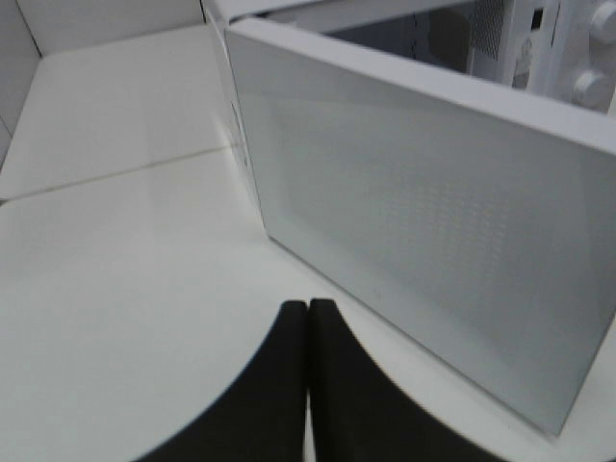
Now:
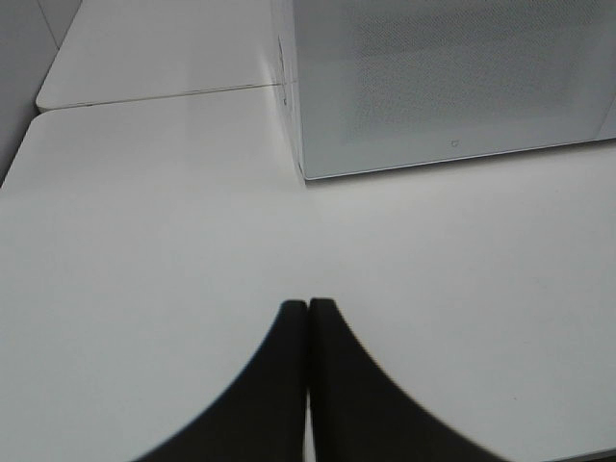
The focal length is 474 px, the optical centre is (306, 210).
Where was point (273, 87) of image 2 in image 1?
[232, 148]
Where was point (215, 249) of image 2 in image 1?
[196, 316]
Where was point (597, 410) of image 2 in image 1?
[583, 416]
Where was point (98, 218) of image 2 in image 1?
[73, 301]
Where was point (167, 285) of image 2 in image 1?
[153, 360]
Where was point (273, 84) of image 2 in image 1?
[231, 145]
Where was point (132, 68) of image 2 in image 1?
[90, 147]
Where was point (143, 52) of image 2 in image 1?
[99, 130]
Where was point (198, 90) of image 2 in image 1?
[159, 161]
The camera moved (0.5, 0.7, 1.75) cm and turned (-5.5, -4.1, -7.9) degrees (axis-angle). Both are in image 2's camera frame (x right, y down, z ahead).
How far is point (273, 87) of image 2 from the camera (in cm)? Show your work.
Same point in image 1: (232, 148)
Lens distortion: small
Without the rotation = (232, 148) rotated by (5.5, 4.1, 7.9) degrees = (278, 94)
Disparity in y = 94 - 87 = 7 px, too small to triangulate
Estimated depth ≈ 69.9 cm
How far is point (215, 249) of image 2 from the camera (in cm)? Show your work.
Same point in image 1: (196, 316)
Lens distortion: small
Without the rotation = (196, 316) rotated by (5.5, 4.1, 7.9) degrees = (223, 255)
Disparity in x = 223 - 215 = 8 px, too small to triangulate
Estimated depth ≈ 48.2 cm
